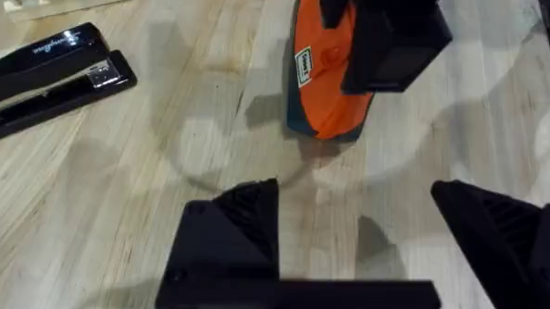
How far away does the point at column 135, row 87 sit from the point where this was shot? 34.2 centimeters
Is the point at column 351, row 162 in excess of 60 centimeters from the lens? no
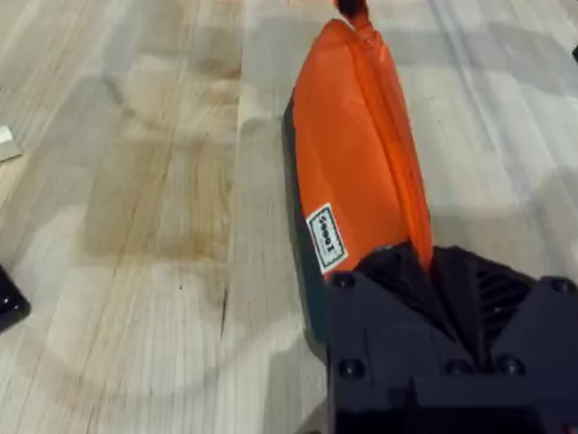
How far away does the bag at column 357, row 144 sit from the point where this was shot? 23.0 centimeters
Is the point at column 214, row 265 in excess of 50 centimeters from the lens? no
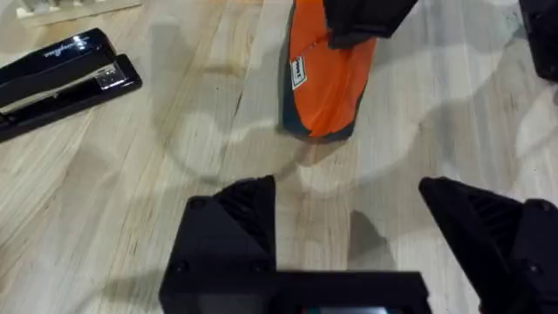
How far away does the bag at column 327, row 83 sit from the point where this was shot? 28.3 centimeters
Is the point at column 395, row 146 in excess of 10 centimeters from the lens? yes
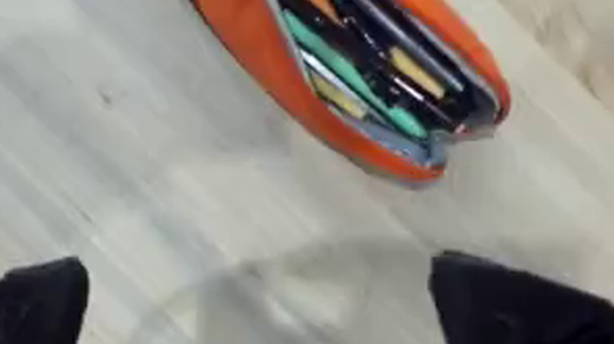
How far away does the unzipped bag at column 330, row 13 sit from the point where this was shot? 40.4 centimeters
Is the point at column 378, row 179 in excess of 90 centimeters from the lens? no
